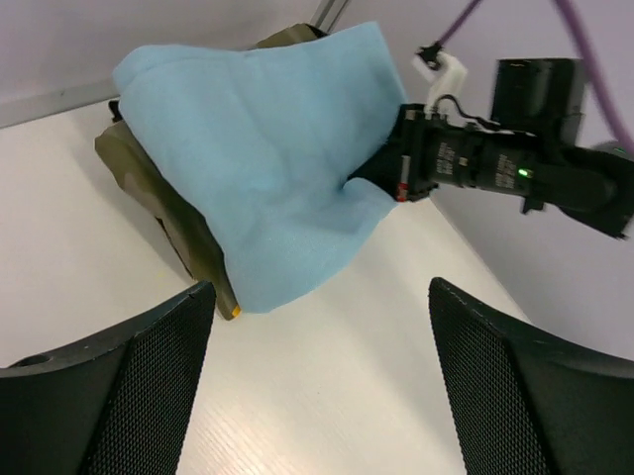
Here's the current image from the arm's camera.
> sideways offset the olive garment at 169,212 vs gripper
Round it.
5 inches left
